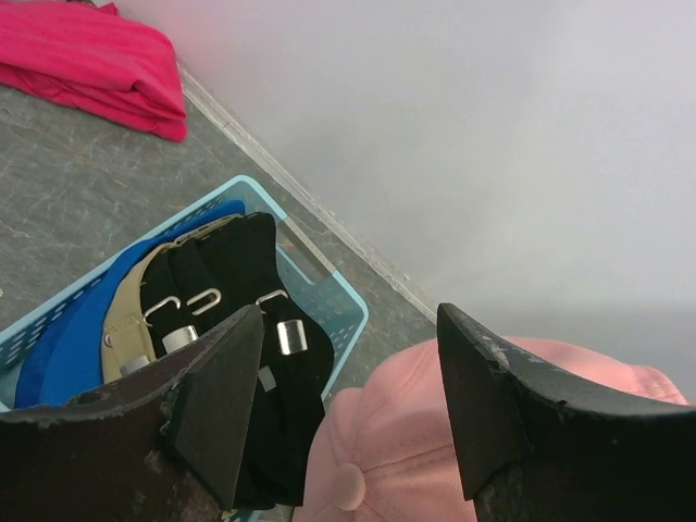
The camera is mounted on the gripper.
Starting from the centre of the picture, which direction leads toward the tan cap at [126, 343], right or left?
Left

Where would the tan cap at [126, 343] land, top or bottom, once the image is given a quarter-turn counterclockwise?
Bottom

